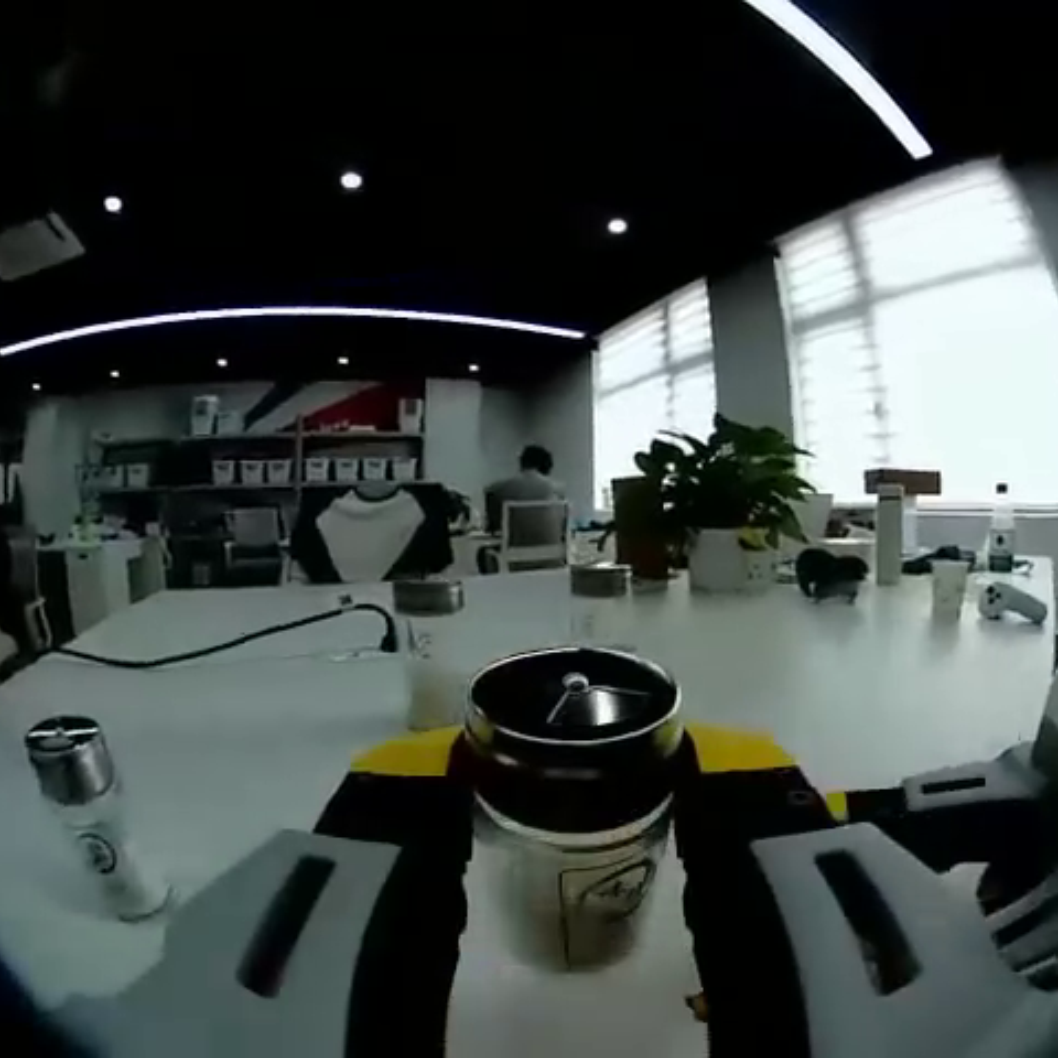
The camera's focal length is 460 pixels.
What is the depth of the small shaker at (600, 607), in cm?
39.0
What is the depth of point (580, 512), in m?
4.75
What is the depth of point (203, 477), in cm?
286.5
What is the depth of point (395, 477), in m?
4.74
